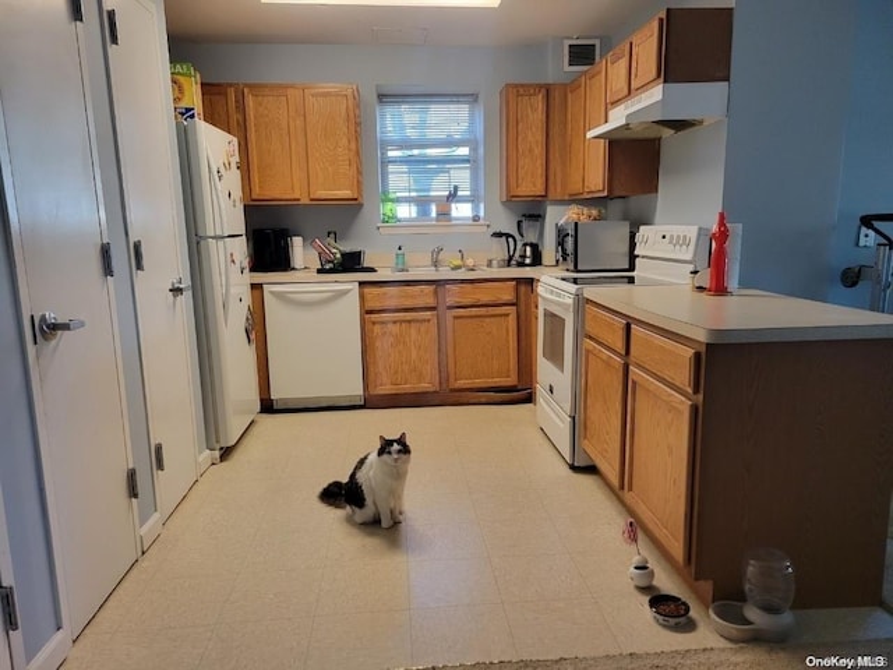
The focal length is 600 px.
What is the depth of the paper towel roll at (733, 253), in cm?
236.1
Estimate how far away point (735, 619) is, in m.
1.74
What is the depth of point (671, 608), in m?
1.81
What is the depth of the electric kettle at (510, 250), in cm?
451.2
